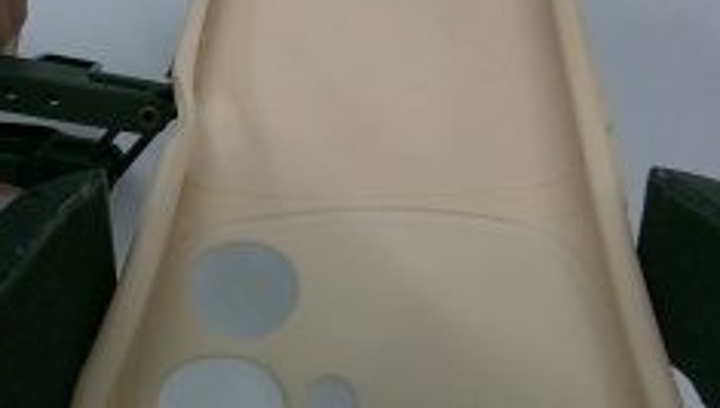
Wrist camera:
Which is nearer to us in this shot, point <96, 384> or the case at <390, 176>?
point <96, 384>

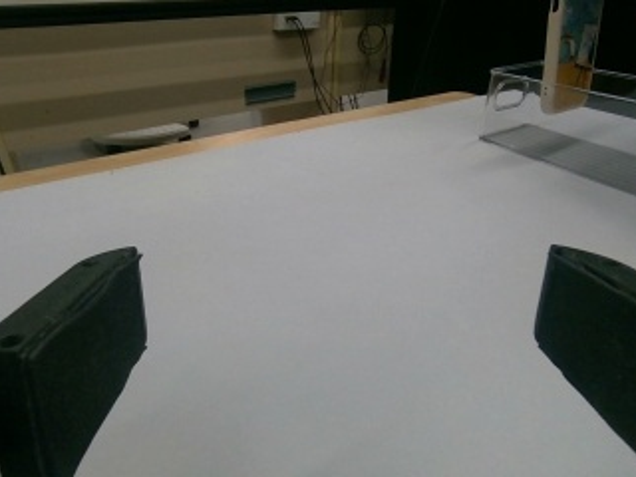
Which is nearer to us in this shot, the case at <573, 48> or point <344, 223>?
point <344, 223>

